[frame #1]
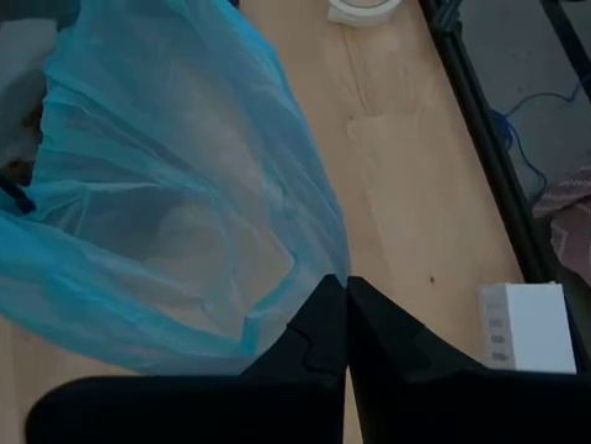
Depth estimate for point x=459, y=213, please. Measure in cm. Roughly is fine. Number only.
40
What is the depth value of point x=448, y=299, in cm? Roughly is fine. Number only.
38
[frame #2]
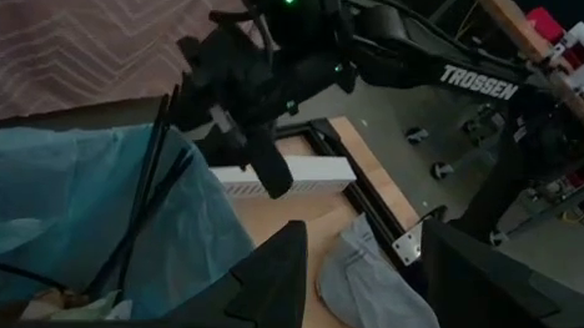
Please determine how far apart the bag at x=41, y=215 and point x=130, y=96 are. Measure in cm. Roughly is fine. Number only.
127
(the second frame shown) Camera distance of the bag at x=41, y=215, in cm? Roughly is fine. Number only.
29
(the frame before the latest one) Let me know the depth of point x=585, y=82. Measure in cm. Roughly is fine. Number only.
134
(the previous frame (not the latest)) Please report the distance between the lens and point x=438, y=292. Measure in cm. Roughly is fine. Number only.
38
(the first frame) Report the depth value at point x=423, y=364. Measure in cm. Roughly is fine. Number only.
6
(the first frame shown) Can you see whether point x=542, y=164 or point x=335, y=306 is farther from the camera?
point x=542, y=164
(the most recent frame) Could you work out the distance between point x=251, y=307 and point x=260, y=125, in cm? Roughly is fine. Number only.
32
